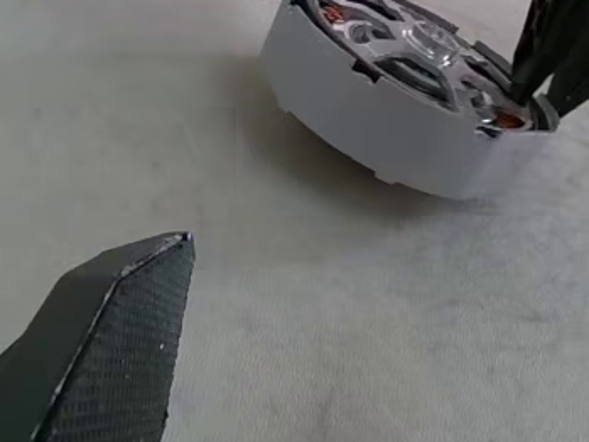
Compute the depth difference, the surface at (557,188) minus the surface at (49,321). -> Around 172 mm
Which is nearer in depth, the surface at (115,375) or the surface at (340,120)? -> The surface at (115,375)
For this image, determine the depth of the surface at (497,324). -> Around 183 mm
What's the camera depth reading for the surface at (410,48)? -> Around 201 mm
